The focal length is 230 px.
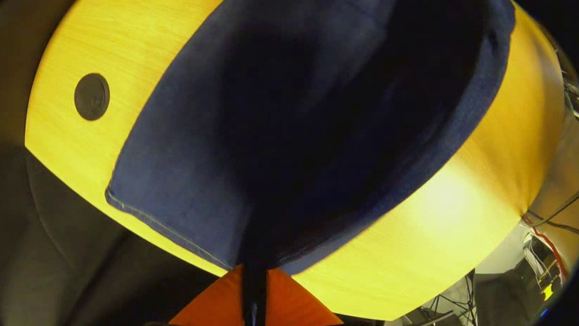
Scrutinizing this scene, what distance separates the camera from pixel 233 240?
7.82 inches

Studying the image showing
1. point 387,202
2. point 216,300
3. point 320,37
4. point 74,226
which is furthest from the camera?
point 74,226

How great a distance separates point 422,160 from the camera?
0.510 feet

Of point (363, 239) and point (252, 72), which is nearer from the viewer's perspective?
point (252, 72)

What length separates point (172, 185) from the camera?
7.05 inches

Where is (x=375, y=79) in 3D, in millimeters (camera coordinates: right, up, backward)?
(60, 65, -140)

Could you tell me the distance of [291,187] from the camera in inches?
6.92

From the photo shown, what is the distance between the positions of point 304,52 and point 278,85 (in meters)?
0.032

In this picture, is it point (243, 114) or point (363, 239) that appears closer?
point (243, 114)

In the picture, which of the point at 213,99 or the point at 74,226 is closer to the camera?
the point at 213,99

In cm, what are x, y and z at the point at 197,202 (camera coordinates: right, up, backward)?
(-8.0, -3.9, -18.5)

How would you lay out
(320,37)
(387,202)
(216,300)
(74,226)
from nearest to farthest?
1. (216,300)
2. (320,37)
3. (387,202)
4. (74,226)

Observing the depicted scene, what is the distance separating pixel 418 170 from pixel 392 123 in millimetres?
47

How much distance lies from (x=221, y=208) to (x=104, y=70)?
7.15 inches

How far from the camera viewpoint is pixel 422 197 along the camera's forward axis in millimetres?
184

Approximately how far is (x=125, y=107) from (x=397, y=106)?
216mm

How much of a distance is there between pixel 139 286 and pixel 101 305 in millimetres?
106

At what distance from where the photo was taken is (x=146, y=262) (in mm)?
353

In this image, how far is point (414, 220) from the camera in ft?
0.643

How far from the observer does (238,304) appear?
8.3 cm

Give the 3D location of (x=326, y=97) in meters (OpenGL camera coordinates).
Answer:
(0.026, 0.051, -0.150)

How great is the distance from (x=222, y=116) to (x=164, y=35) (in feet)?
0.296

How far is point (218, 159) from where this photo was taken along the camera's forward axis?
0.168 metres
